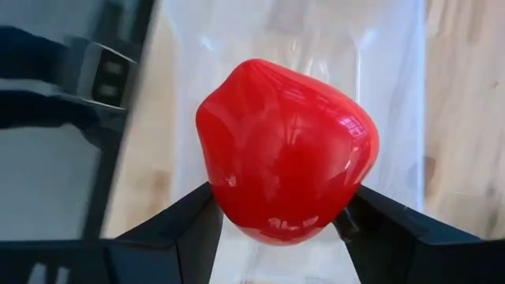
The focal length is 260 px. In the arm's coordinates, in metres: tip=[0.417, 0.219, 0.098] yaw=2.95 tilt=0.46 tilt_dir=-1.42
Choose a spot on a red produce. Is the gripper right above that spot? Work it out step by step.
Red produce: at (288, 150)
Going straight down, the gripper lands at: (282, 187)
Offset right in the image ≈ 0.004 m
Offset up in the image ≈ 0.014 m
Image right, in the arm's axes = (cos(yaw), sin(yaw)) = (cos(2.95), sin(2.95)) = (-0.982, 0.190)
Image up, in the arm's axes = (-sin(yaw), cos(yaw)) = (-0.190, -0.982)
Move = offset right * image right + offset up * image up = 0.004 * (-0.982, 0.190) + 0.014 * (-0.190, -0.982) = (-0.007, -0.013) m
New position = tip + move = (0.417, 0.219) + (-0.007, -0.013) = (0.410, 0.206) m
Distance to move = sqrt((-0.007)^2 + (-0.013)^2) = 0.015 m
Lined up (within 0.02 m)? 0.015 < 0.02, so yes
